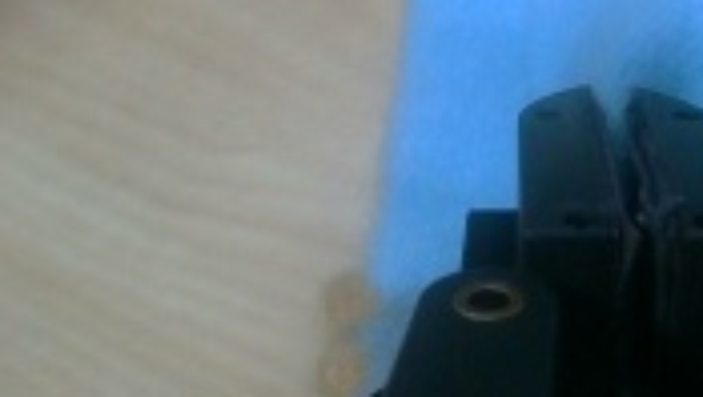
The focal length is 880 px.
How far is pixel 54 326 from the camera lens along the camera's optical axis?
0.746 feet

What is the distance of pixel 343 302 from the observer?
206 mm

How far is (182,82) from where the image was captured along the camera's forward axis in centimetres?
25.5

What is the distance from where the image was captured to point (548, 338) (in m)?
0.07

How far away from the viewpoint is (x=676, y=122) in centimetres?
8.9

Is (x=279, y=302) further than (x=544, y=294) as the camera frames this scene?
Yes

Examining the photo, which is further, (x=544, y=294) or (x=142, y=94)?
(x=142, y=94)

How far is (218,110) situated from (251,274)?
0.172 feet

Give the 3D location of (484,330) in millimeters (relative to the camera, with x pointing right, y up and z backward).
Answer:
(10, -10, -67)

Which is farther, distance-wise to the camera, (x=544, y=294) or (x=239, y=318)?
(x=239, y=318)

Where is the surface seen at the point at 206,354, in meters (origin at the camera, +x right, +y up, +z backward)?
(-0.031, -0.035, -0.210)

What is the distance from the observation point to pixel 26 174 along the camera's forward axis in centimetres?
25.5

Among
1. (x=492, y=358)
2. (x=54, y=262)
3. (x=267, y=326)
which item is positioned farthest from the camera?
(x=54, y=262)

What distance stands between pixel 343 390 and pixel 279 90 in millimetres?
88

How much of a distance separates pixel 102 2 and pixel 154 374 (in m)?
0.13

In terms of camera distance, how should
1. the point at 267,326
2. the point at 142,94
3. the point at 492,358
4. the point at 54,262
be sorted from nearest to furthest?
1. the point at 492,358
2. the point at 267,326
3. the point at 54,262
4. the point at 142,94

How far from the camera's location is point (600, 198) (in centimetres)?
7.9

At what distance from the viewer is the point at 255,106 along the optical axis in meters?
0.24

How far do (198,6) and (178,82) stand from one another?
2.8 centimetres

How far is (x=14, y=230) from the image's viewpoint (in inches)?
9.68

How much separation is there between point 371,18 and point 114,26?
0.08 m

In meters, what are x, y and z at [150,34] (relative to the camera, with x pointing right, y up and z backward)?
(-0.057, 0.049, -0.269)

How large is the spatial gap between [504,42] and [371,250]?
67 mm
